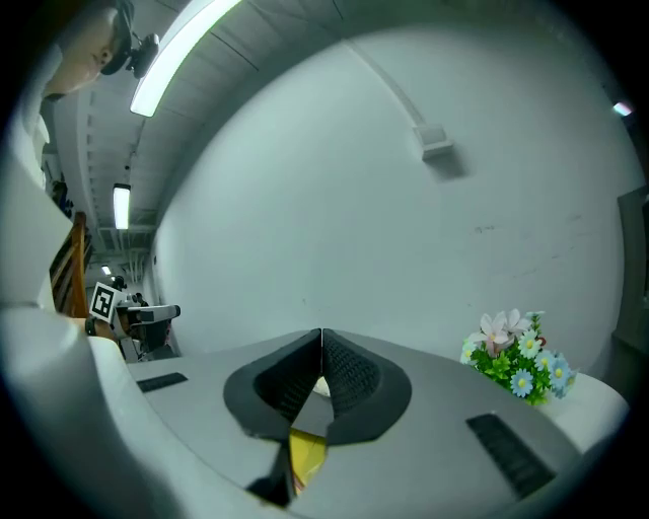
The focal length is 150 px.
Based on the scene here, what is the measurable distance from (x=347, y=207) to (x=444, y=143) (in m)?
0.33

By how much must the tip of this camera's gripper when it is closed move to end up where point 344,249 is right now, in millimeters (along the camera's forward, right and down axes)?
(353, 66, -72)

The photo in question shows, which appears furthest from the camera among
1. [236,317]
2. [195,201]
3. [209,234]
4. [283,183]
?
[195,201]

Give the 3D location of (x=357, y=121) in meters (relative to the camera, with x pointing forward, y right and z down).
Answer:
(0.411, 0.109, -0.453)

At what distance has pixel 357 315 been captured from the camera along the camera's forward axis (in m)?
0.45

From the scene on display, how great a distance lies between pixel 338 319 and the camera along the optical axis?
1.570 feet

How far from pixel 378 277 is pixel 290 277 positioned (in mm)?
309

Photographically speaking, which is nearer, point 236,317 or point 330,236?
point 330,236

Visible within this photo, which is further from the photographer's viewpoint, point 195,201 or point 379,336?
point 195,201

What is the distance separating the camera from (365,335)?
1.446 ft

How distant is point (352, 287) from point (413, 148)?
0.45m

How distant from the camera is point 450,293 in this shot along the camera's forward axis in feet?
1.10

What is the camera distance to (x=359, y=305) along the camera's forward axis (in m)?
0.45

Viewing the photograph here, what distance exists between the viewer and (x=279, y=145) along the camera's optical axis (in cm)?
55.1

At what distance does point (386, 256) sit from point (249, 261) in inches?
22.05

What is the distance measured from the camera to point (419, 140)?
30.8 cm

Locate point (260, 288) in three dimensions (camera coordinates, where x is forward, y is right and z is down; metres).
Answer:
(0.627, -0.279, 0.140)

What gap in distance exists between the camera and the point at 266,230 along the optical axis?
593 millimetres

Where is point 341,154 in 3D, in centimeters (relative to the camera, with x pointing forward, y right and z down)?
(44.4, 5.3, -33.0)

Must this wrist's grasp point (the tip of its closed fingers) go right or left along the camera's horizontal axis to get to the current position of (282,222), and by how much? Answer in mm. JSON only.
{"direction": "left", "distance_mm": 151}

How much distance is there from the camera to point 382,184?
1.311 ft

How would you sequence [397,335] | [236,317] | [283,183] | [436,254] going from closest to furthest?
[436,254] → [397,335] → [283,183] → [236,317]

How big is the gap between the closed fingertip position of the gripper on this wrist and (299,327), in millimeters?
500

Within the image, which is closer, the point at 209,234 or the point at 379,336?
the point at 379,336

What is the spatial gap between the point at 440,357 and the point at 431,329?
101 millimetres

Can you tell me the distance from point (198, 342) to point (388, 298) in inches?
67.21

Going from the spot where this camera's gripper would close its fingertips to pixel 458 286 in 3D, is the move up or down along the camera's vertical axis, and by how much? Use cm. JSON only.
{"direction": "down", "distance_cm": 2.7}
